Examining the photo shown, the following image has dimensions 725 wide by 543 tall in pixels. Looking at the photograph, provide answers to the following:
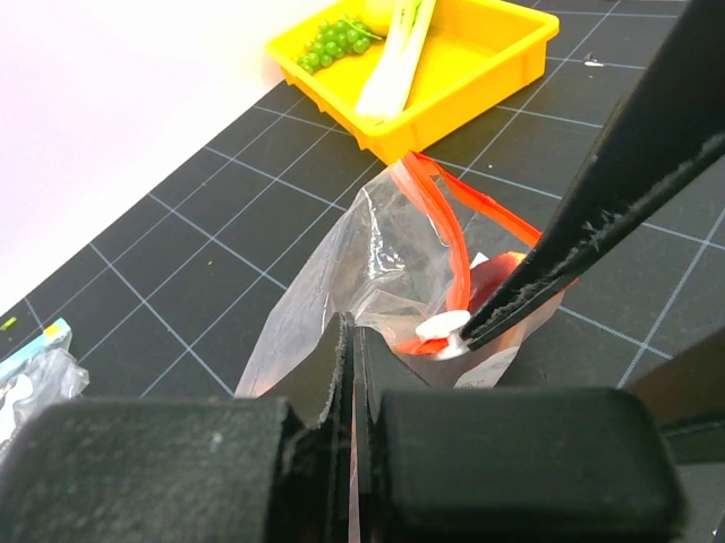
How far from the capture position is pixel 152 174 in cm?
64.4

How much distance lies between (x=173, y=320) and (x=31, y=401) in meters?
0.145

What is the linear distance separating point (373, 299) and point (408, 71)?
476 millimetres

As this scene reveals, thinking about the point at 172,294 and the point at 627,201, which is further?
the point at 172,294

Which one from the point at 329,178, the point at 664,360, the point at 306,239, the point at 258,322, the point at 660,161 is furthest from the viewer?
the point at 329,178

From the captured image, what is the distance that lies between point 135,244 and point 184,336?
197mm

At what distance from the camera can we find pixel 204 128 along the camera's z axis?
2.222 feet

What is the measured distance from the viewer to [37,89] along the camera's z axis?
1.705 feet

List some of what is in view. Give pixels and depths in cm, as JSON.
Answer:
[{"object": "white slider", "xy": [442, 329], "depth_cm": 12.3}]

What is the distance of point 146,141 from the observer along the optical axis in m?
0.627

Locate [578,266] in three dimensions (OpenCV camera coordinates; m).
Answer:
(0.040, -0.001, 0.083)

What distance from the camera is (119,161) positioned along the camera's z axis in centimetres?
61.1

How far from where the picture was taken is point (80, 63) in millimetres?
539

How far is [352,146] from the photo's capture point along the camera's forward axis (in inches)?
21.69

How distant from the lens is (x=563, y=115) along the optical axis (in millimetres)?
467

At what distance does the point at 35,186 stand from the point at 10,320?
172 millimetres

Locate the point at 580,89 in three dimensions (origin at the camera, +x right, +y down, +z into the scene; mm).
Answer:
(238, -202, 484)

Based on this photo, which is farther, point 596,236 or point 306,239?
point 306,239
